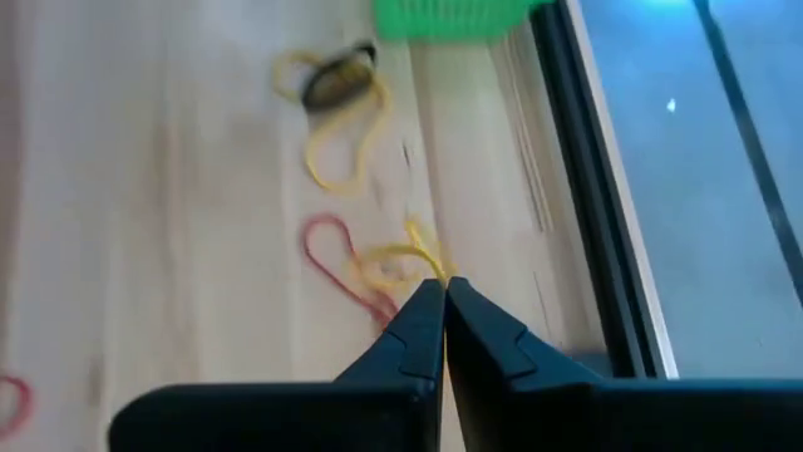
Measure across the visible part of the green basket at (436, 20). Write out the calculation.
True span ~ 9.5 cm
Opposite edges: (375, 20), (521, 20)
Span in the image = 521 - 375 = 146 px
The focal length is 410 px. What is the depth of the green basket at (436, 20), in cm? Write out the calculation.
Distance from the camera = focal length * true span / span in the image = 410 * 9.5 / 146 = 26.7 cm
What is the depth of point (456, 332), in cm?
8.4
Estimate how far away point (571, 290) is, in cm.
25.2
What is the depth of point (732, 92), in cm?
139.6
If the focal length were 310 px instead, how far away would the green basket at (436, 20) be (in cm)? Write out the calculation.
Distance from the camera = focal length * true span / span in the image = 310 * 9.5 / 146 = 20.2 cm
